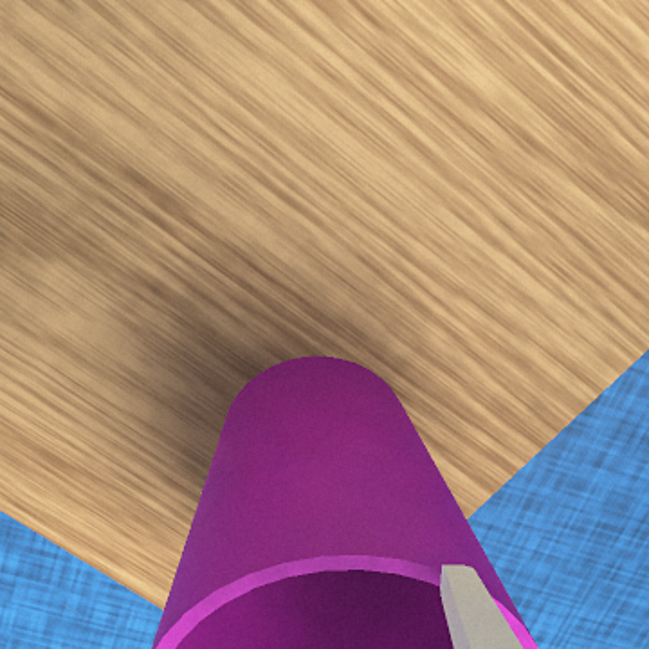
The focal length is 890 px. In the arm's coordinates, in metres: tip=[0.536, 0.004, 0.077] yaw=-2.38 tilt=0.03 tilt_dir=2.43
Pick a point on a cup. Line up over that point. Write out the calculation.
Cup: at (321, 507)
Where the gripper would land: (203, 327)
Error right in the image ~ 0.027 m
Error up in the image ~ 0.001 m
Image right, in the arm's axes = (cos(yaw), sin(yaw)) = (cos(-2.38), sin(-2.38)) = (-0.724, -0.690)
Image up, in the arm's axes = (-sin(yaw), cos(yaw)) = (0.690, -0.724)
Move = error right * image right + error up * image up = 0.027 * (-0.724, -0.690) + 0.001 * (0.690, -0.724) = (-0.019, -0.019) m
Goal = tip + move = (0.536, 0.004) + (-0.019, -0.019) = (0.517, -0.015) m
Distance to move = sqrt((-0.019)**2 + (-0.019)**2) = 0.027 m
Already lined up (within 0.02 m)? 0.027 >= 0.02, so no
